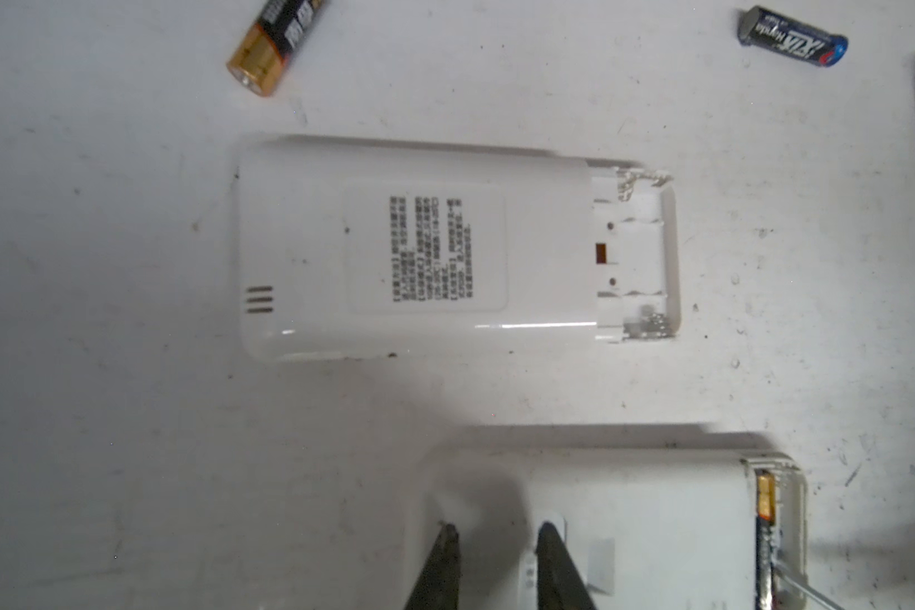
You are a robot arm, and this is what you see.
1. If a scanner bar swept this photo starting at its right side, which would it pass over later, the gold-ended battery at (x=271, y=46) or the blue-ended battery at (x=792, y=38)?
the gold-ended battery
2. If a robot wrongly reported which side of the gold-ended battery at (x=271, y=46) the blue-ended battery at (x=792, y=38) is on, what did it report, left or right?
left
